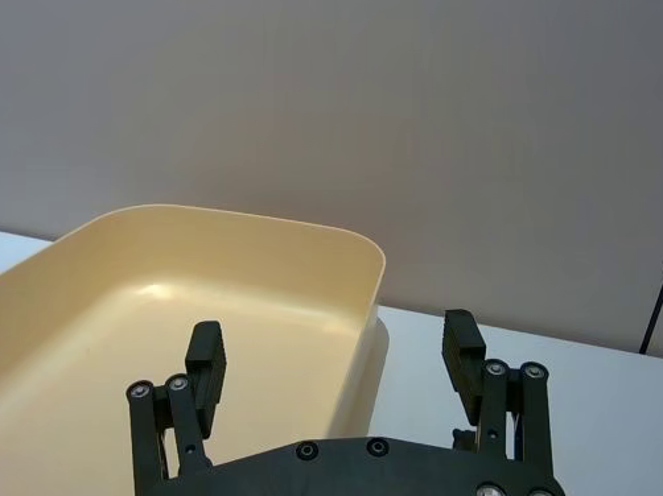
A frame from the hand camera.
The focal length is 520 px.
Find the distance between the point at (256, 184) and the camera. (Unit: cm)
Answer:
45.8 cm
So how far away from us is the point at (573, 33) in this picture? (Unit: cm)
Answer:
33.2 cm
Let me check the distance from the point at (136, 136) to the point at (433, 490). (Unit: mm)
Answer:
440 mm
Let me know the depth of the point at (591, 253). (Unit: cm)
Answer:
39.7 cm
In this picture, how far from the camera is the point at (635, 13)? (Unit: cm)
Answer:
31.7 cm
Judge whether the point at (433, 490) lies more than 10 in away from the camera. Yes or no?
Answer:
no
